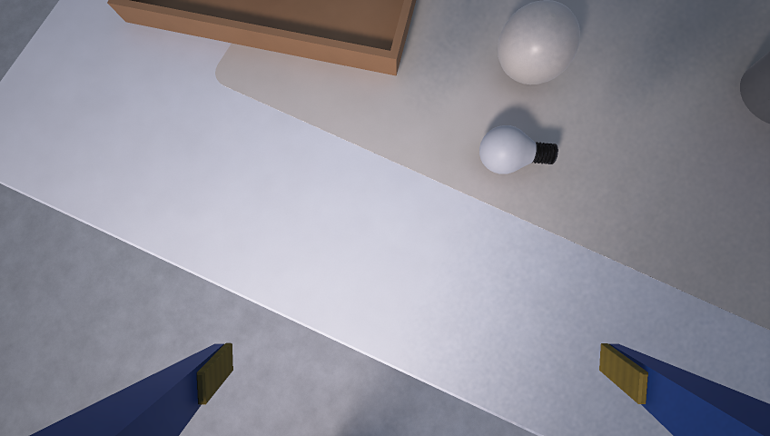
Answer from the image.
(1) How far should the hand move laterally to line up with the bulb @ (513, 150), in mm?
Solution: Looks like 88 mm right.
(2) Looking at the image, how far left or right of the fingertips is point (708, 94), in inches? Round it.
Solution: Just about 11 in right.
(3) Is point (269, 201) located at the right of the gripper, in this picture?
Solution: no
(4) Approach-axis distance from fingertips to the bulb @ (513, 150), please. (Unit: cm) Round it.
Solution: Estimated 17 cm.
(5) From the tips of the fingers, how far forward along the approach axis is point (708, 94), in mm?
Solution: That'd be 221 mm.
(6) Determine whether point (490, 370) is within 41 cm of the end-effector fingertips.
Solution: yes
